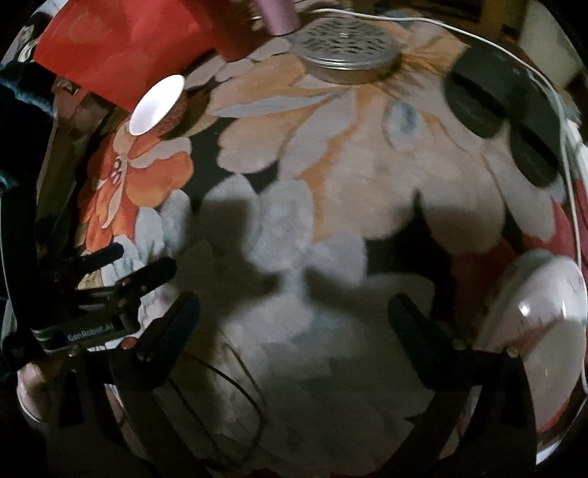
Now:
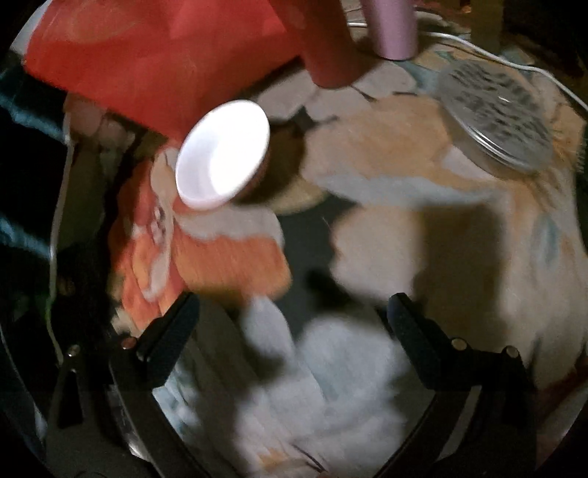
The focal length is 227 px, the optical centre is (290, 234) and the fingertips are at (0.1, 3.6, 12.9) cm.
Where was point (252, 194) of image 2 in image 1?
[176, 131]
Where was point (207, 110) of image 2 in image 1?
[151, 86]
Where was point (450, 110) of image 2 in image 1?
[297, 52]
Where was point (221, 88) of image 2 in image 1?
[161, 72]
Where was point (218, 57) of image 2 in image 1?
[160, 51]
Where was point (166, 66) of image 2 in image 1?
[127, 60]
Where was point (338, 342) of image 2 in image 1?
[221, 203]
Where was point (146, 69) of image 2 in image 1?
[114, 62]
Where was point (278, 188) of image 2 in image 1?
[192, 124]
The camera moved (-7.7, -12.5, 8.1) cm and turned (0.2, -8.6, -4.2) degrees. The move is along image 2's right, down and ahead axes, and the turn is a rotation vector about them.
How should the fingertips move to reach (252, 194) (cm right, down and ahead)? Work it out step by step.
Same point in image 1: (176, 131)
Lens distortion: too large to triangulate
Depth by eye ≈ 22.7 cm
Right of the camera = (x - centre x) * depth / focal length = (252 - 290) * 22.7 / 227 = -3.8 cm
Down from the camera = (y - centre y) * depth / focal length = (194 - 234) * 22.7 / 227 = -4.0 cm
From the fingertips = (right, down, depth) - fingertips = (-3.8, -4.0, 22.7) - (0.1, 3.6, 12.9) = (-3.9, -7.6, 9.8) cm
If I closed now, would that point be between the fingertips? no
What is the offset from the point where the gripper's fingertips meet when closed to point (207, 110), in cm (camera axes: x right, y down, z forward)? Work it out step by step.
Same point in image 1: (151, 86)
Lens distortion: too large to triangulate
Depth by eye ≈ 25.2 cm
Right of the camera ≈ -10.9 cm
Down from the camera ≈ -16.3 cm
From the fingertips = (right, down, depth) - fingertips = (-10.9, -16.3, 25.2) - (0.1, 3.6, 12.9) = (-11.0, -19.9, 12.3) cm
If I closed now, would that point be between the fingertips? no
